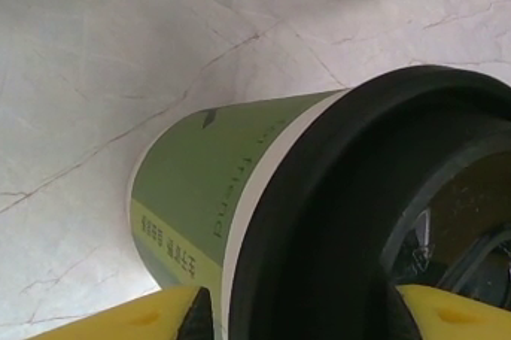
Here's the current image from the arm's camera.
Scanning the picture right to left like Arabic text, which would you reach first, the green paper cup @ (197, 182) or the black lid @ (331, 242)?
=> the black lid
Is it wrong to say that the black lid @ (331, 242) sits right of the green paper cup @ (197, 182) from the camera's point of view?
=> no
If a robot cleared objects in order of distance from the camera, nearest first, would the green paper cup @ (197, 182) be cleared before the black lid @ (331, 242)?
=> no
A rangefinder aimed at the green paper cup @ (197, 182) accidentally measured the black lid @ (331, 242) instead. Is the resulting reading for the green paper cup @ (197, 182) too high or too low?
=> too low
